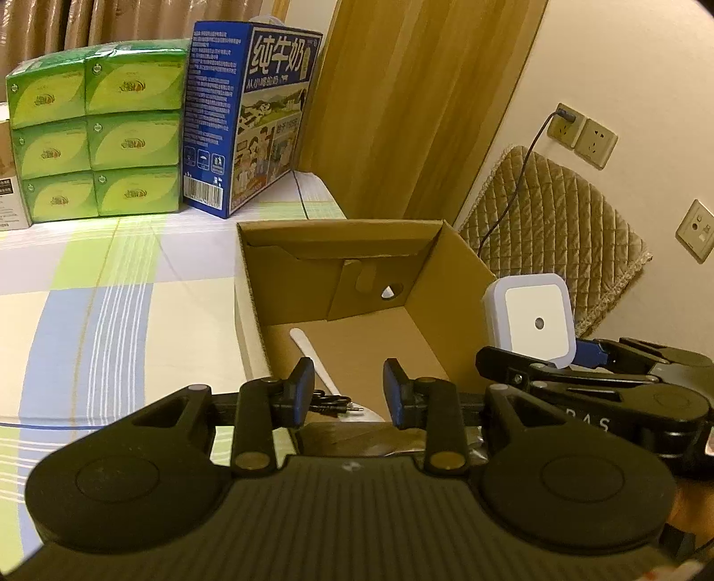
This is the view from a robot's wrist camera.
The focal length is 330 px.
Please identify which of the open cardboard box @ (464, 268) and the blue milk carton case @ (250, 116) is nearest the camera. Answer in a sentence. In the depth comparison of the open cardboard box @ (464, 268) and the blue milk carton case @ (250, 116), the closer one is the open cardboard box.
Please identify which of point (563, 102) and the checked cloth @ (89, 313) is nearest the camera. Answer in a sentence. In the depth comparison of point (563, 102) and the checked cloth @ (89, 313), the closer one is the checked cloth @ (89, 313).
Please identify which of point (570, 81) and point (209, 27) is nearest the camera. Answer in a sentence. In the depth comparison of point (570, 81) and point (209, 27), the closer one is point (209, 27).
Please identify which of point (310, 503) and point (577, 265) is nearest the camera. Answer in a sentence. In the depth comparison of point (310, 503) and point (577, 265), the closer one is point (310, 503).
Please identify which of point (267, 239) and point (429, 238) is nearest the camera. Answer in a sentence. In the depth comparison of point (267, 239) and point (429, 238), the closer one is point (267, 239).
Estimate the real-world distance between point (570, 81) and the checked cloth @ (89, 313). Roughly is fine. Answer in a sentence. The distance separating point (570, 81) and the checked cloth @ (89, 313) is roughly 954 millimetres.
